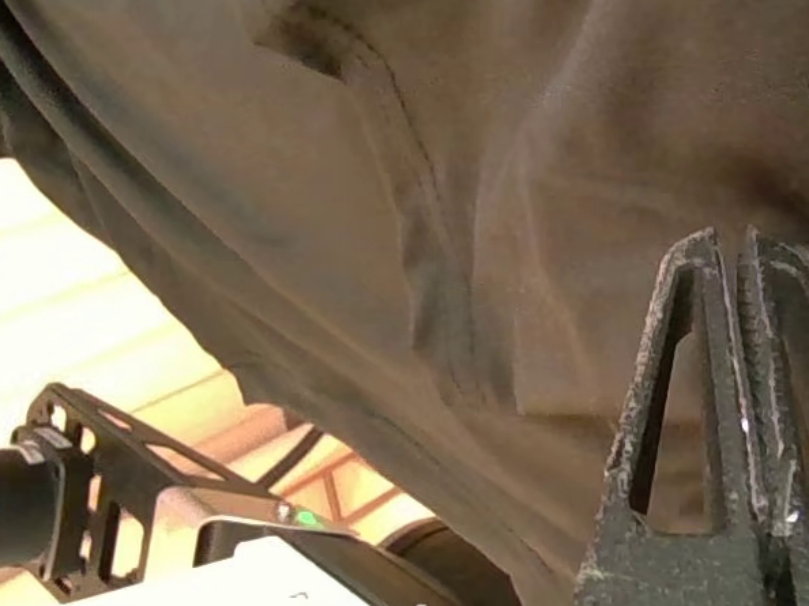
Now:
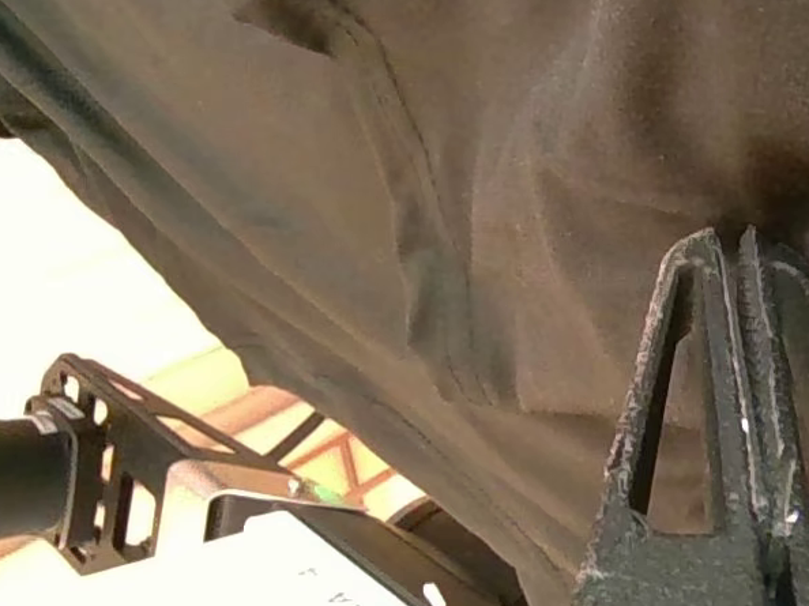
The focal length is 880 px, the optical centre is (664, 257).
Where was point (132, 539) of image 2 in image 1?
[119, 570]
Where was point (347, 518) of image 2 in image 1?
[338, 542]
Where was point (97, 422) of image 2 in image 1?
[84, 451]
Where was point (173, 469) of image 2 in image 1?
[162, 496]
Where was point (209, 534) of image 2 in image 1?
[198, 560]
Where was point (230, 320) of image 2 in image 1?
[228, 339]
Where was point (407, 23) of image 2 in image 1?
[419, 46]
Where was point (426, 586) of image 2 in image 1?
out of view
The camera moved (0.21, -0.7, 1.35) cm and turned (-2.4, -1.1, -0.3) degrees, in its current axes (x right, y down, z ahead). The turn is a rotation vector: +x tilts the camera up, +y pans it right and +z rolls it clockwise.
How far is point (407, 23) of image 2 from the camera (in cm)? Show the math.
Match in image 1: (419, 46)
Lens distortion: small
Without the rotation = (419, 46) rotated by (2.4, 1.1, 0.3) degrees = (436, 7)
Disparity in x = 436 - 407 = 29 px
Pixels from centre = 436 - 664 = -228 px
Depth = (focal length * move right - pixels from centre * move ahead) / disparity = (880 * 0.21 - (-228) * 1.35) / 29 = (184.8 - (-307.8)) / 29 = 492.6 / 29 = 17.0 cm
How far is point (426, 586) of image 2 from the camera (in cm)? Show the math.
Match in image 1: out of view, so can't triangulate
Depth by eye ~ 45.2 cm
